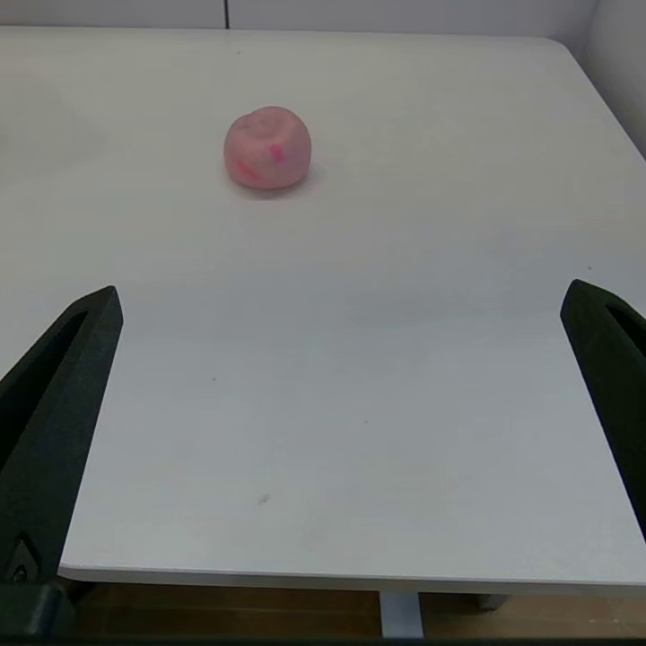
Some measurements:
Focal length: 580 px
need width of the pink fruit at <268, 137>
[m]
0.059 m
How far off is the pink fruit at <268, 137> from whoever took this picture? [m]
0.390 m
